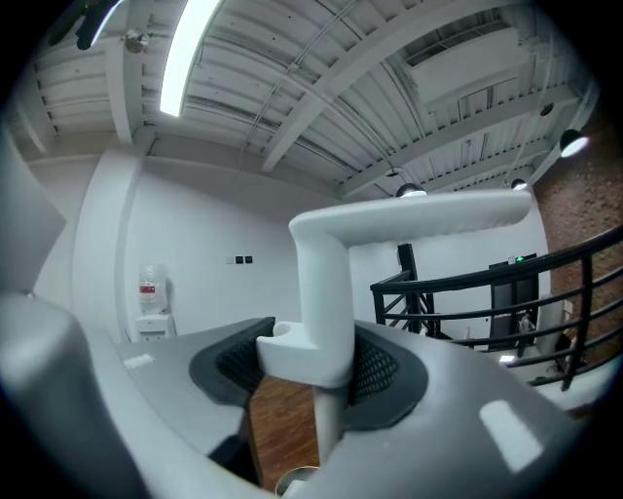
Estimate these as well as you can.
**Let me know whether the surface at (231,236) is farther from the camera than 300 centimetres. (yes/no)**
no

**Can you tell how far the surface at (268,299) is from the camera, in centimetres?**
182.8 centimetres

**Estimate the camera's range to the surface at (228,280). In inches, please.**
61.6 inches

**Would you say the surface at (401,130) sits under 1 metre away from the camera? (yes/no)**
no

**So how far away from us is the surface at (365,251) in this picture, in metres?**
3.496 metres

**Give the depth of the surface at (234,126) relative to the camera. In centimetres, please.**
143.5 centimetres

